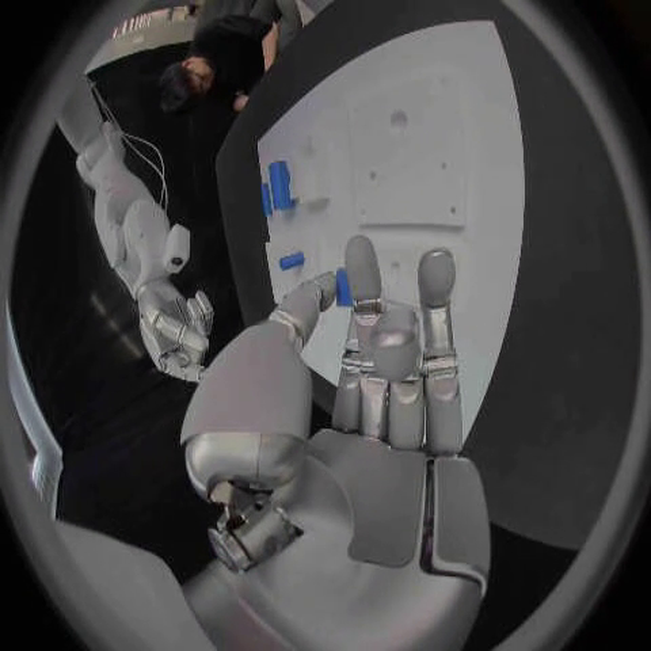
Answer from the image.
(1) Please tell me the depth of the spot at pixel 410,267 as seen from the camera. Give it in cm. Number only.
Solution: 16.4
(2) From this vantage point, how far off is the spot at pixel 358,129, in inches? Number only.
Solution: 5.9
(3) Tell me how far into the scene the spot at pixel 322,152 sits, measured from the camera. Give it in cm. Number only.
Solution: 19.0
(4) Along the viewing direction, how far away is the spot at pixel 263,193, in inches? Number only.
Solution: 11.6
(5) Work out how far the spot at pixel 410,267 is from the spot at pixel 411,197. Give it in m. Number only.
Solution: 0.053
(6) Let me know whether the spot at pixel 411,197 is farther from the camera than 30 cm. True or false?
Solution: false
